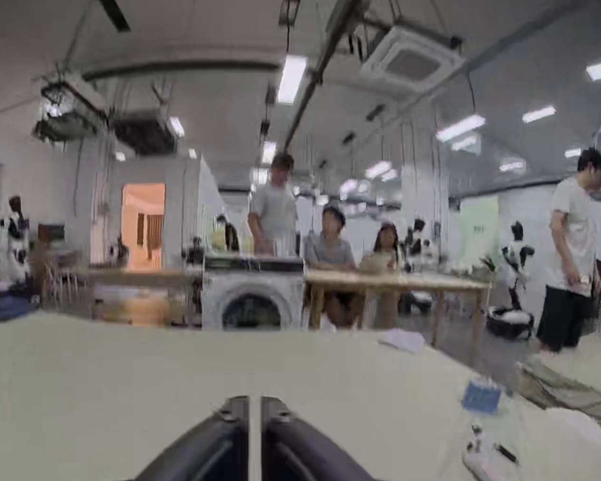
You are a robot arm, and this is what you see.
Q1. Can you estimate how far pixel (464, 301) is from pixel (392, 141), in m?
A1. Approximately 5.056m

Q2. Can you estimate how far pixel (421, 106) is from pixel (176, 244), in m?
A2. Approximately 6.897m

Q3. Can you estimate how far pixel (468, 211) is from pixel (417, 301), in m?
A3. Approximately 2.262m

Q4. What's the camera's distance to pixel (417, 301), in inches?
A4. Approximately 159.5in

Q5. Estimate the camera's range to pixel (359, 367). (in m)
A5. Approximately 0.714m

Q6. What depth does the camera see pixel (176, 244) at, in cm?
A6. Approximately 590.4cm

